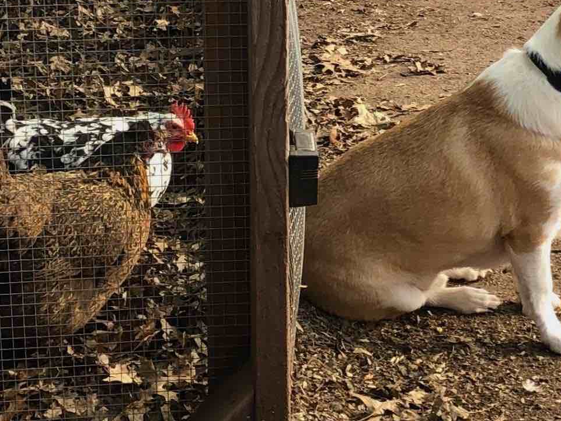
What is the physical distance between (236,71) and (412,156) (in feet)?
4.10

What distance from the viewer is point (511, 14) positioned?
23.5 feet

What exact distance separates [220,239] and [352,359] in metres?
1.04

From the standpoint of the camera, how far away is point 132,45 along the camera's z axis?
630cm

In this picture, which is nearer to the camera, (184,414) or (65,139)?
(184,414)

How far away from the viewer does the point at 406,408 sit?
388 cm

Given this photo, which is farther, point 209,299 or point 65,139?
point 65,139

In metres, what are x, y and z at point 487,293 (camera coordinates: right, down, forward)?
(0.66, 0.26, 4.49)

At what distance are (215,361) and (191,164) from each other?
183cm

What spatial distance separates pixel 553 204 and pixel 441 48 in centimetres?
286

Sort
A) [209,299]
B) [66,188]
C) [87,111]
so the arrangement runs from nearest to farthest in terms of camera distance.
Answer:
[209,299]
[66,188]
[87,111]

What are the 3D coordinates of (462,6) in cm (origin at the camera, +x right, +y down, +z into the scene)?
(95, -107, 736)

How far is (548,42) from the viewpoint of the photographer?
13.4ft

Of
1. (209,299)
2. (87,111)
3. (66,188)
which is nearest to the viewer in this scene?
(209,299)

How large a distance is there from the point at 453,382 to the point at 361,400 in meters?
0.29

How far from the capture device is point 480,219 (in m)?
4.07

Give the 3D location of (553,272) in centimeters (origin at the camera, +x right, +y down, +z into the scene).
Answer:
(91, 21, 466)

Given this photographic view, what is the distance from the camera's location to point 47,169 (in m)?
4.32

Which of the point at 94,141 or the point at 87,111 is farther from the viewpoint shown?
the point at 87,111

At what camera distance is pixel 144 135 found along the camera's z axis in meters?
4.50

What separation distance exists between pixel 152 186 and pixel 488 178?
1073 mm

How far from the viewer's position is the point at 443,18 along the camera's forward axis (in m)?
7.18

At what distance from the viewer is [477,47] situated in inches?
265
